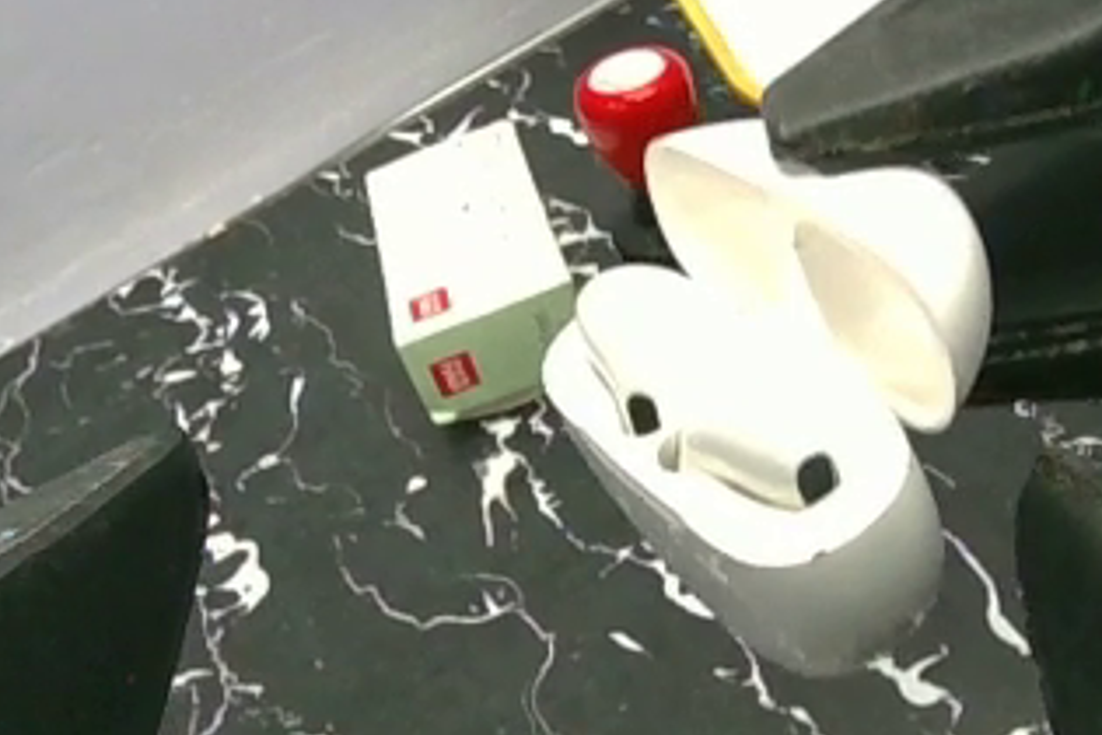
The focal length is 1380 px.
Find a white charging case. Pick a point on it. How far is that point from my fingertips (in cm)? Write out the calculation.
Where the fingertips would meet: at (601, 484), depth ~ 14.9 cm
White charging case: at (739, 390), depth ~ 12.8 cm
Ahead = object depth - fingertip depth = 12.8 - 14.9 = -2.1 cm
Right of the fingertips ~ 1.3 cm
Down from the fingertips ~ -1.1 cm
Distance = sqrt(ahead**2 + right**2 + down**2) = sqrt((-2.1)**2 + 1.3**2 + (-1.1)**2) = 2.7 cm
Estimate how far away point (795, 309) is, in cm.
13.6
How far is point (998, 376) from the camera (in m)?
0.14
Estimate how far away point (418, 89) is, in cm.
61.2
